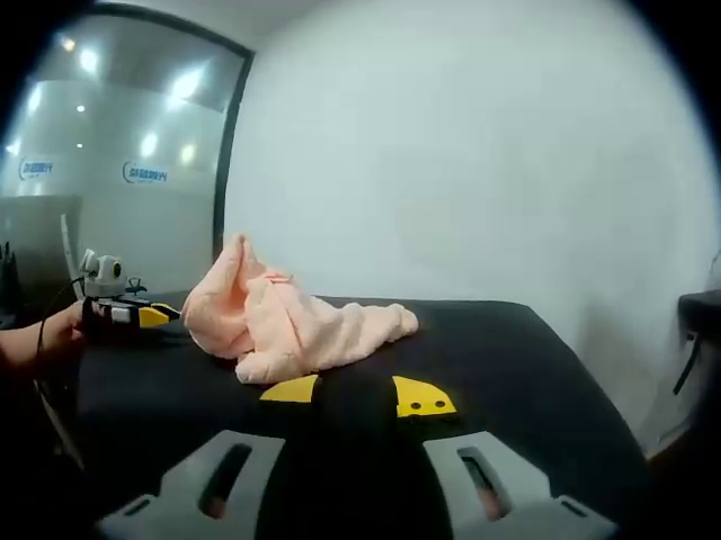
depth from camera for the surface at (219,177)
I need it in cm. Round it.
101 cm
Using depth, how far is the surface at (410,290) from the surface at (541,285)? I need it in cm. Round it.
36 cm
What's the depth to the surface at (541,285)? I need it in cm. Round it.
46 cm
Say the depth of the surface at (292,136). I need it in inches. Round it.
34 in
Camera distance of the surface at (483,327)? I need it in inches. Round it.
13 in
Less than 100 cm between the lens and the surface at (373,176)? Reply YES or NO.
YES
